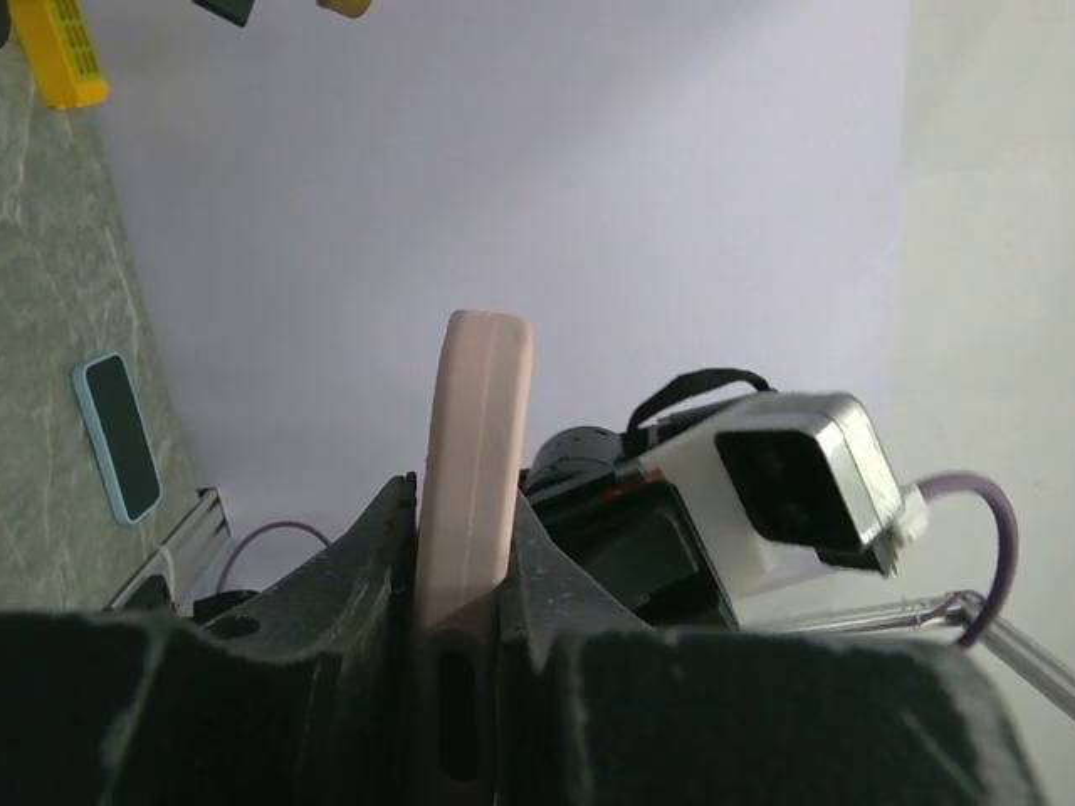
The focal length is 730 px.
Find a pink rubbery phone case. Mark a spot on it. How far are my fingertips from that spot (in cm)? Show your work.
Where the fingertips would meet: at (458, 492), depth ≈ 14.9 cm
Pink rubbery phone case: at (482, 376), depth ≈ 10.1 cm
Forward = object depth − fingertip depth = 10.1 − 14.9 = -4.8 cm
Right of the fingertips ≈ 0.5 cm
Down from the fingertips ≈ -2.2 cm
Total distance = √(forward² + right² + down²) = √((-4.8)² + 0.5² + (-2.2)²) = 5.3 cm
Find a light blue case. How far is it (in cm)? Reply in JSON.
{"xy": [126, 519], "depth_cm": 65.0}
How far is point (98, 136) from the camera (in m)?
0.72
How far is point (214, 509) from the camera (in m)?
0.87
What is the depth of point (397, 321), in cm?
83.2
